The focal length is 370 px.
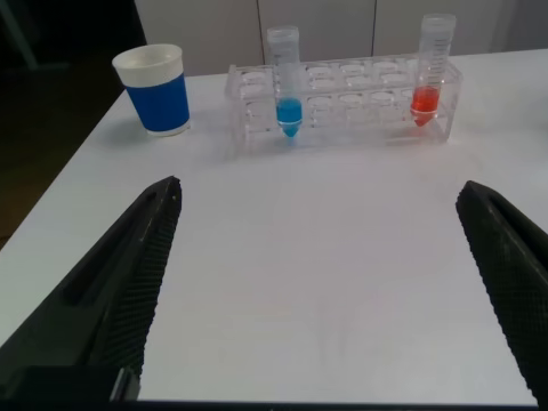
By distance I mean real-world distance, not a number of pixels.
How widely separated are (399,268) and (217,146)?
25.4 cm

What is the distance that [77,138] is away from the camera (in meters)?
2.06

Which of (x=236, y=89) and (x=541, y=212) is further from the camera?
(x=236, y=89)

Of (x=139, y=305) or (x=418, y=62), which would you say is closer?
(x=139, y=305)

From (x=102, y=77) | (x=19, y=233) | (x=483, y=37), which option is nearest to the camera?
(x=19, y=233)

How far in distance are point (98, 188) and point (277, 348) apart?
0.880 ft

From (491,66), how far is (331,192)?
375 millimetres

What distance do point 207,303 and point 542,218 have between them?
285 mm

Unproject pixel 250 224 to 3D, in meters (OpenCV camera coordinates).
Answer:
(-0.021, 0.017, 0.331)

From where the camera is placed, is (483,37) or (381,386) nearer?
(381,386)

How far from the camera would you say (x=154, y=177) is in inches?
15.78

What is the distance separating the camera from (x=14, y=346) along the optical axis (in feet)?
0.22

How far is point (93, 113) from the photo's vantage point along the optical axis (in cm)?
225.5

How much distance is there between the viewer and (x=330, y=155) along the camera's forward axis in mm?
400

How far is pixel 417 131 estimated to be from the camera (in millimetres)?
408

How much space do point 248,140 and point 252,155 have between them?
0.077 ft

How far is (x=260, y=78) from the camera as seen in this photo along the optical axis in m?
0.40

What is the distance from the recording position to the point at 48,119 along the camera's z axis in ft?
7.39

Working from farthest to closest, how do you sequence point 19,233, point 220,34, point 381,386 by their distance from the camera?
point 220,34 → point 19,233 → point 381,386

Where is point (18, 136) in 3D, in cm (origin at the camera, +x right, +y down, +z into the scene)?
(-145.4, -39.4, 212.6)

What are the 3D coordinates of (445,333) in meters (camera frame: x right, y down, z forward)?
(0.112, 0.083, 0.236)

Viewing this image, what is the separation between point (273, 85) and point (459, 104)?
0.802ft

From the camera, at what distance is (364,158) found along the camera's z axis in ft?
1.29
